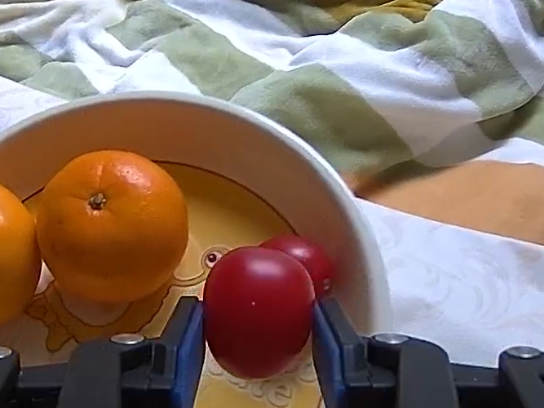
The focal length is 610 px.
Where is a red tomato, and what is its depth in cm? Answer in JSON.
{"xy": [256, 298], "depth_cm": 13.1}
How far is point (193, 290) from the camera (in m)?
0.228
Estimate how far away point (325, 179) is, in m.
0.218
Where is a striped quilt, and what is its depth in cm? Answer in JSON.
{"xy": [524, 28], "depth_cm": 50.3}
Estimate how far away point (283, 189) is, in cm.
23.5
